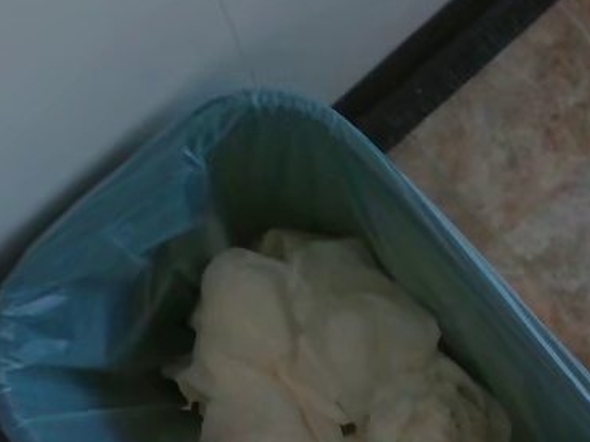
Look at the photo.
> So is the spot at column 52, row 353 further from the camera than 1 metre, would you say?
No
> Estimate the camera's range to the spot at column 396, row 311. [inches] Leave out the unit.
28.5
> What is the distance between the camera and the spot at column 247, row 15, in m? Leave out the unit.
0.549
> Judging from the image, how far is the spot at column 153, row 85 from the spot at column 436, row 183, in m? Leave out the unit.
0.447
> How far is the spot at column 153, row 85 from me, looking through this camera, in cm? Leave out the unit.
53.0
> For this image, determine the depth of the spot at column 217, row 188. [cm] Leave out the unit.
60.7
